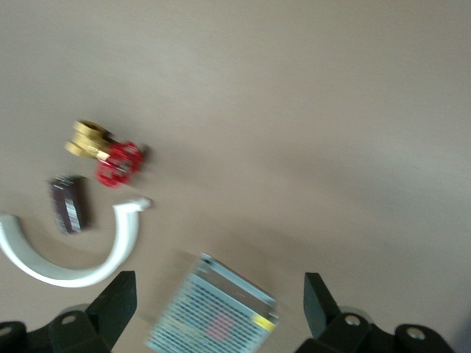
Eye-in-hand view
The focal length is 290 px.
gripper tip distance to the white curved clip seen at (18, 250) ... 305 millimeters.
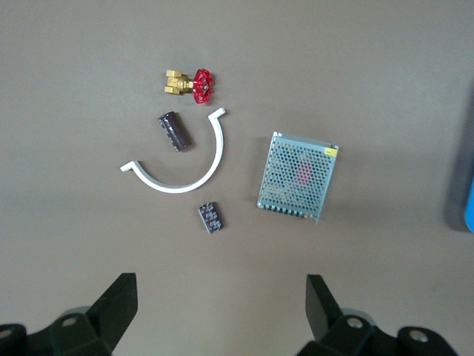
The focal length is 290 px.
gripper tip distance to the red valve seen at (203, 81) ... 339 millimeters.
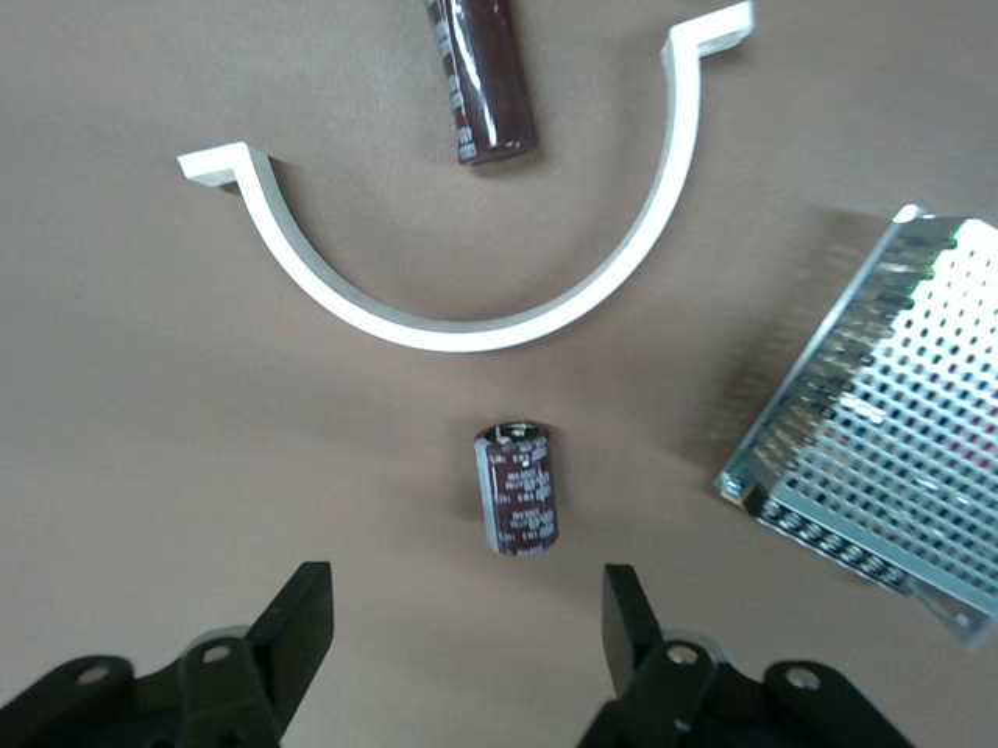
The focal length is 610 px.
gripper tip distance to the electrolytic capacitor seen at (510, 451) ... 75 millimeters.
